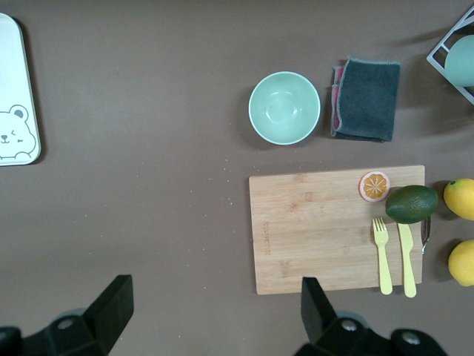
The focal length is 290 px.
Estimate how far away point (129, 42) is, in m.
0.512
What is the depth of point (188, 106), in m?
0.527
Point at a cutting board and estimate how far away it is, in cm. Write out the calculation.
Position in the image: (312, 218)
Endpoints: (336, 171), (344, 289)
Size in the image = sqrt((344 - 336)^2 + (289 - 171)^2) = 118 px
Actual size ≈ 23.6 cm
Depth = focal length * actual size / size in the image = 290 * 23.6 / 118 = 58.0 cm
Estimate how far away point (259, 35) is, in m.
0.508
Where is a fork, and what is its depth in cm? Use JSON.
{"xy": [381, 233], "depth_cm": 53.6}
